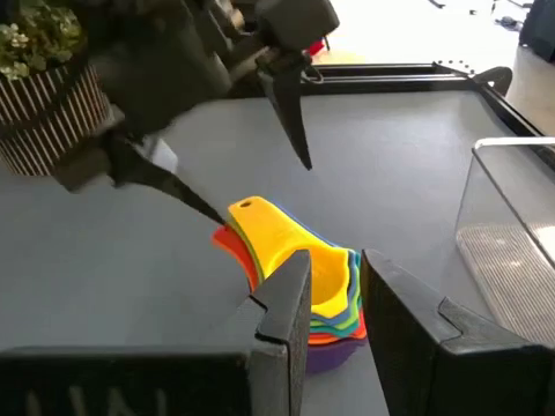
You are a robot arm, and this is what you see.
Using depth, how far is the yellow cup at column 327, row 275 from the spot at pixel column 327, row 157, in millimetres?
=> 232 mm
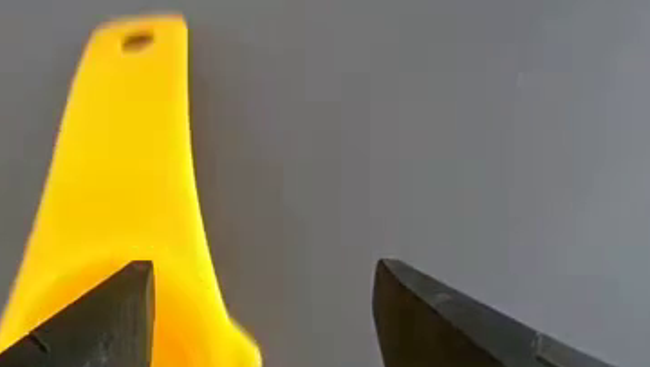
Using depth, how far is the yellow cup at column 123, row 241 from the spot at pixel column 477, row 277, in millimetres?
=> 70 mm
